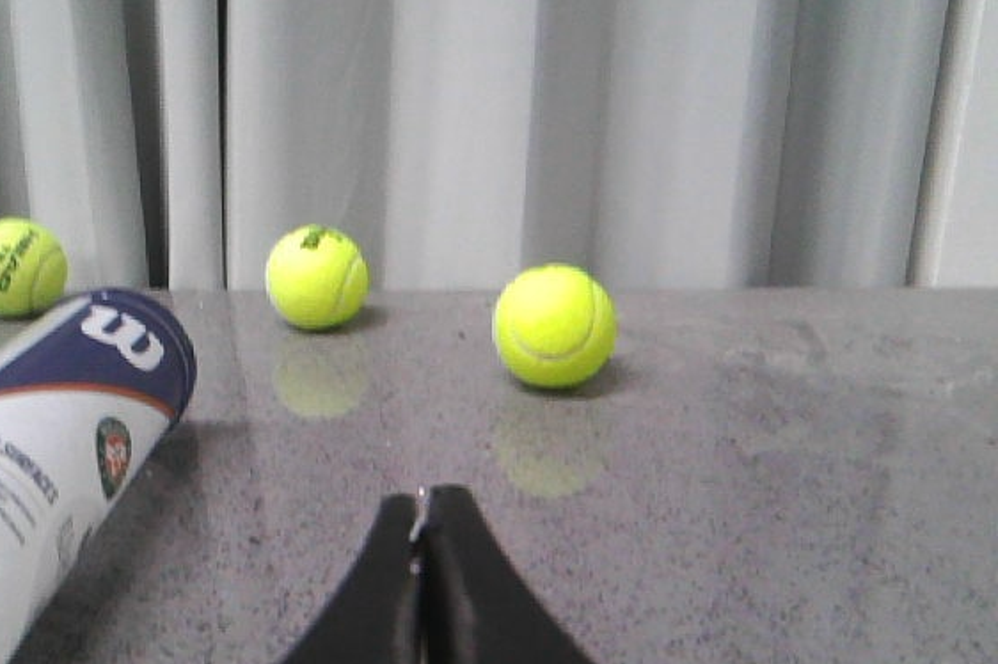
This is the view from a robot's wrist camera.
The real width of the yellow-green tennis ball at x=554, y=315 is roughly 6.6 cm.
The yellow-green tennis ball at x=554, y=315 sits 45.1 cm from the camera.
